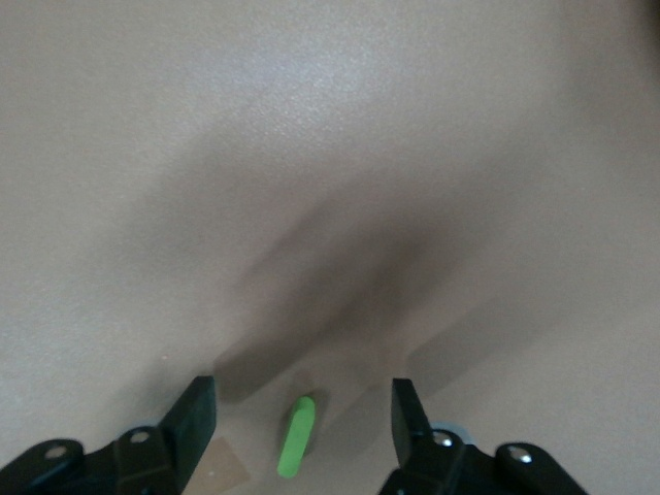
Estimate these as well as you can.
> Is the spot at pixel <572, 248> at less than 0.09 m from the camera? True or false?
false
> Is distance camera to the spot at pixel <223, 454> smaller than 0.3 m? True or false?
true
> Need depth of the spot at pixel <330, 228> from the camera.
around 0.144 m
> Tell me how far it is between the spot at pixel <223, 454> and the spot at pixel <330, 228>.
around 0.104 m
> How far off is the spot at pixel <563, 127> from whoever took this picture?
around 0.138 m
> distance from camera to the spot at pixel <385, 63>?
around 0.133 m
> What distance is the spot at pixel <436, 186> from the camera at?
around 0.142 m
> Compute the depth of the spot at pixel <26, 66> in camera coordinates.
around 0.131 m
